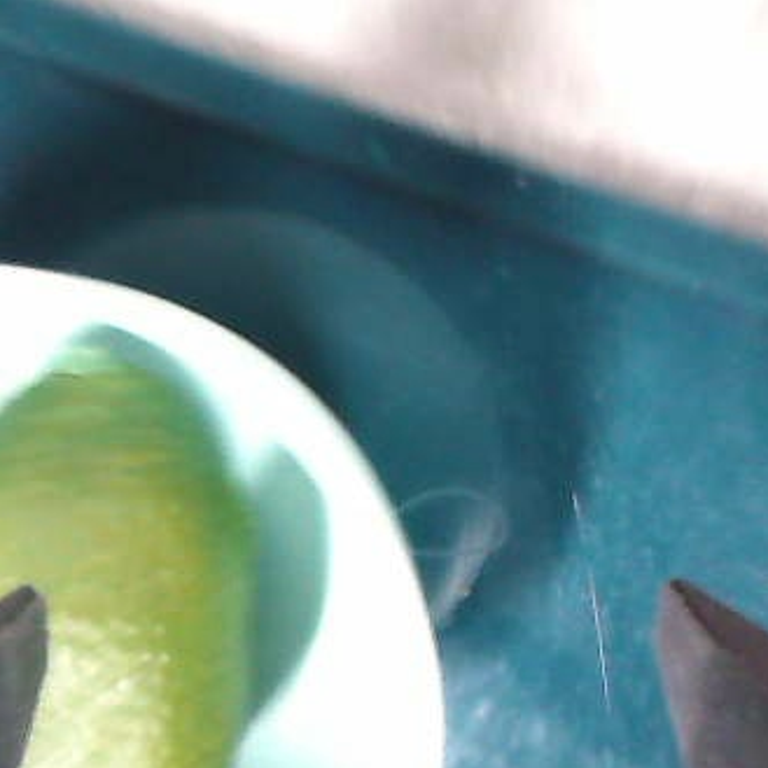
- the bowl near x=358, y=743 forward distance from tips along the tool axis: 27 mm
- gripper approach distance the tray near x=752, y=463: 48 mm
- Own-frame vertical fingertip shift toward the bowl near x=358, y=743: down
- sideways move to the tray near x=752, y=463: 63 mm to the right
